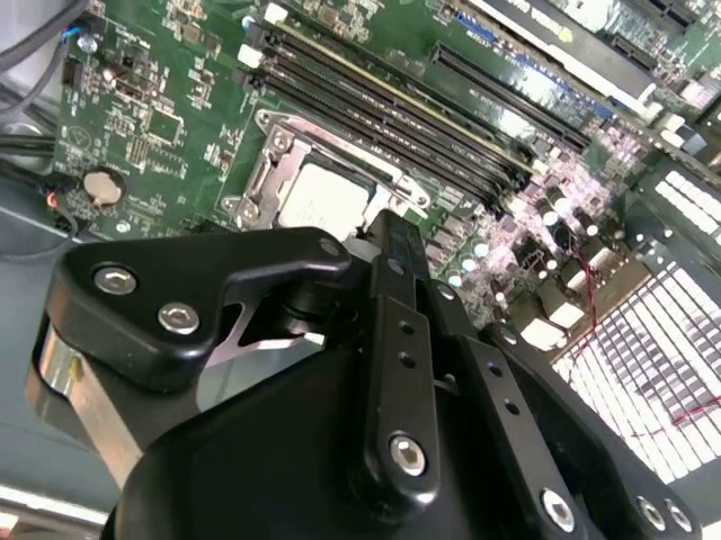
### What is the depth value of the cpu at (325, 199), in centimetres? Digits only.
24.3

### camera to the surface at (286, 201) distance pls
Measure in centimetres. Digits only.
24.5

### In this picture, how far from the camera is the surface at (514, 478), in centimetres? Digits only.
6.6

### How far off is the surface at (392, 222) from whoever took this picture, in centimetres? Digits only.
14.9

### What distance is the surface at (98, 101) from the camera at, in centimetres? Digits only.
22.6

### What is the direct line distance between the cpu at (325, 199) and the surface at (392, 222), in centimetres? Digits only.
10.1

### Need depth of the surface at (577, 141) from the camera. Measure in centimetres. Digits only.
21.6

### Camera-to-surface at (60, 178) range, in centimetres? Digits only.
24.6

